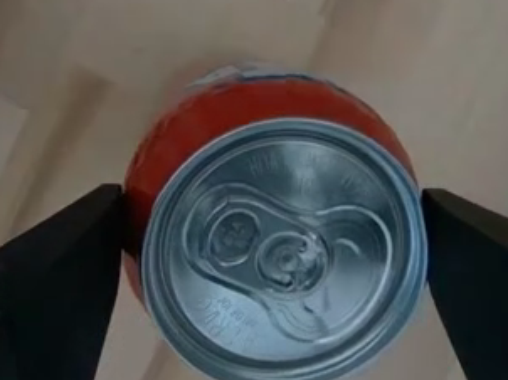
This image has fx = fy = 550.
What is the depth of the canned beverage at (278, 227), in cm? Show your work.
Actual span ≈ 5.3 cm
Edges: (132, 231), (423, 224)
Span in the image = √((423 - 132)² + (231 - 224)²) = 291 px
Distance = focal length · actual span / span in the image = 550 · 5.3 / 291 = 10.0 cm
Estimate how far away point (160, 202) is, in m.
0.10
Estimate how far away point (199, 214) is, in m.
0.10
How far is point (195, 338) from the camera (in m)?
0.10
